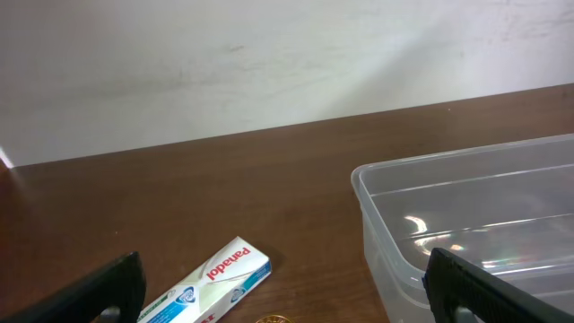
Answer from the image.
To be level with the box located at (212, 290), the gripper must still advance 11 cm.
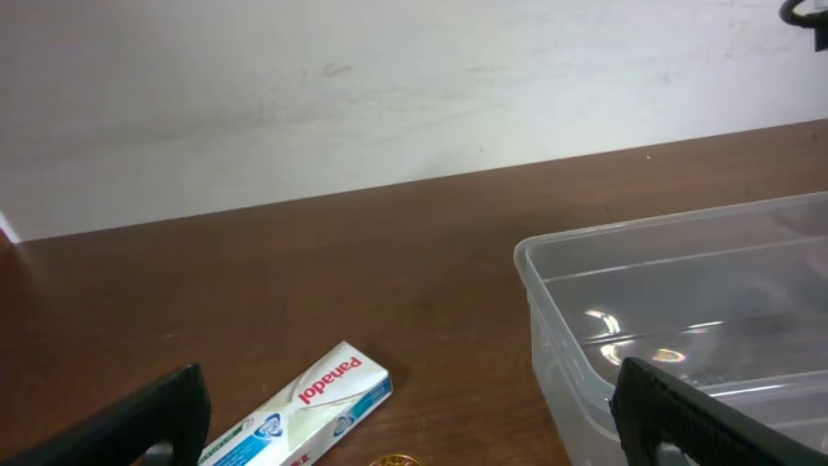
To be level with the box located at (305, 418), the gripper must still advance 11 cm.
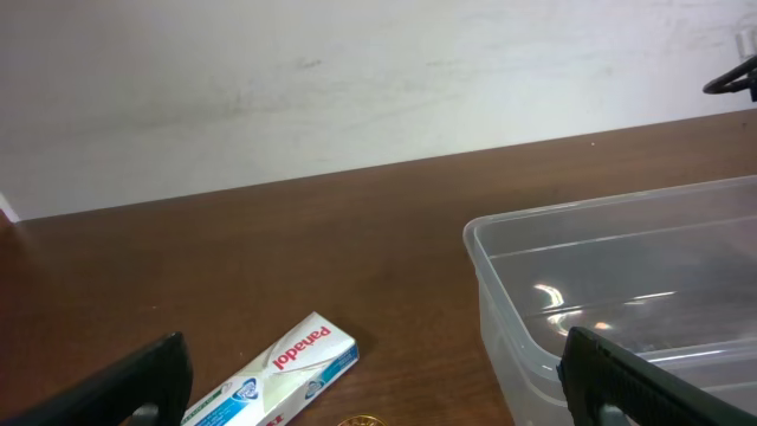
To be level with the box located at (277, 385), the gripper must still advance 11 cm.
